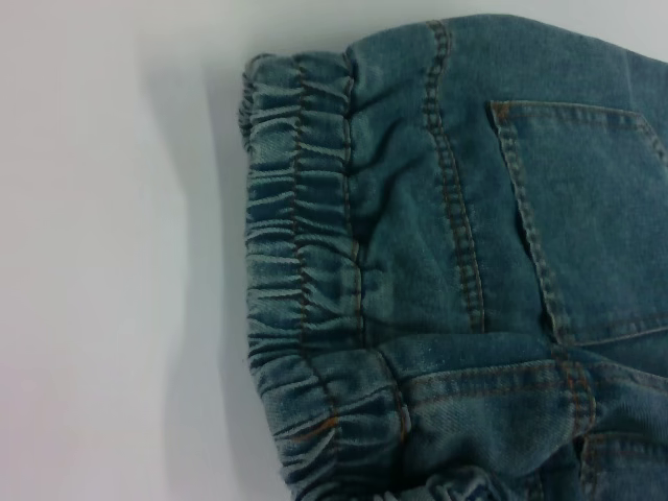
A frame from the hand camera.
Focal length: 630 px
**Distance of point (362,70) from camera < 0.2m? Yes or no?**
No

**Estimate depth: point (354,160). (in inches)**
10.1in

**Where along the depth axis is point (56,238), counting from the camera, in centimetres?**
20.8cm

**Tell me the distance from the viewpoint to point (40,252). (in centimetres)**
20.5cm

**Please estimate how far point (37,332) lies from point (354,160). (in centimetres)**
13.2cm

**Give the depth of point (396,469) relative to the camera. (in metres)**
0.225m

